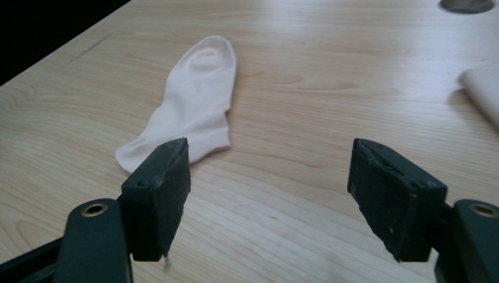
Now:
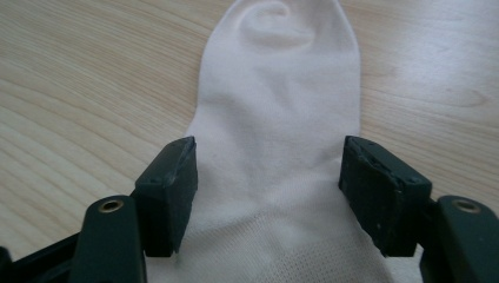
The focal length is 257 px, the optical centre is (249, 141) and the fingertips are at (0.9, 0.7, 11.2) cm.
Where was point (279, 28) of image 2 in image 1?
[208, 62]
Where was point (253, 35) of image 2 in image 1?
[194, 67]
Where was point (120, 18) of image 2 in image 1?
[130, 69]
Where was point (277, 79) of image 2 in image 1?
[201, 84]
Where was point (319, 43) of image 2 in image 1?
[226, 66]
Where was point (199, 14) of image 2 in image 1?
[170, 61]
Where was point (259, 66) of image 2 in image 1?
[194, 80]
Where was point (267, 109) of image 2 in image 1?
[193, 97]
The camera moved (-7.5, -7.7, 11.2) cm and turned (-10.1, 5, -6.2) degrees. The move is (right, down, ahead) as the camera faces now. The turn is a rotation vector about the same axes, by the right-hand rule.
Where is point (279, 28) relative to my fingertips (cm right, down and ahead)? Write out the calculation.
Same point in image 1: (208, 62)
Lens distortion: small
With the camera's turn undone = (208, 62) rotated by (10.1, -5, 6.2) degrees = (193, 1)
Parallax in x = 193 − 279 = -86 px
Pixels from centre = 193 − 249 = -56 px
Depth = (focal length × move right − pixels from centre × move ahead) ÷ parallax = (257 × (-7.5) − (-56) × 11.2) ÷ (-86) = (-1927.5 − (-627.2)) ÷ (-86) = -1300.3 ÷ (-86) = 15.1 cm
Right of the camera = (x − centre x) × depth ÷ focal length = (279 − 249) × 15.1 ÷ 257 = 1.8 cm
Down from the camera = (y − centre y) × depth ÷ focal length = (28 − 141) × 15.1 ÷ 257 = -6.6 cm
From the fingertips = (right, down, depth) − fingertips = (1.8, -6.6, 15.1) − (0.9, 0.7, 11.2) = (0.9, -7.3, 3.9) cm
Would closing now pinch that exact spot? no
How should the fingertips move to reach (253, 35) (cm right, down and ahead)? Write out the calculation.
Same point in image 1: (194, 67)
Lens distortion: small
With the camera's turn undone = (194, 67) rotated by (10.1, -5, 6.2) degrees = (177, 5)
Parallax in x = 177 − 253 = -76 px
Pixels from centre = 177 − 249 = -72 px
Depth = (focal length × move right − pixels from centre × move ahead) ÷ parallax = (257 × (-7.5) − (-72) × 11.2) ÷ (-76) = (-1927.5 − (-806.4)) ÷ (-76) = -1121.1 ÷ (-76) = 14.8 cm
Right of the camera = (x − centre x) × depth ÷ focal length = (253 − 249) × 14.8 ÷ 257 = 0.2 cm
Down from the camera = (y − centre y) × depth ÷ focal length = (35 − 141) × 14.8 ÷ 257 = -6.1 cm
From the fingertips = (right, down, depth) − fingertips = (0.2, -6.1, 14.8) − (0.9, 0.7, 11.2) = (-0.7, -6.8, 3.6) cm
Would closing now pinch that exact spot? no
